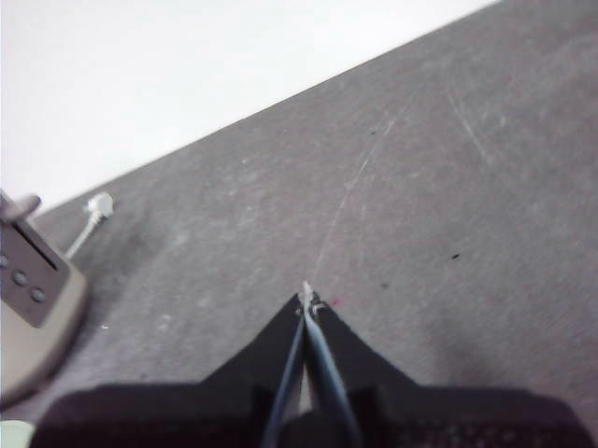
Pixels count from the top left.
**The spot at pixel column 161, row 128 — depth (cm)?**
77.1 cm.

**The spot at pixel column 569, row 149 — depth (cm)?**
33.2 cm.

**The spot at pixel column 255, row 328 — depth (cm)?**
31.8 cm.

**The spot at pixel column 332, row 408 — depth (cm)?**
8.7 cm.

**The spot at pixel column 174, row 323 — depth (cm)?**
36.4 cm.

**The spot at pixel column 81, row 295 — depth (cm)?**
42.3 cm.

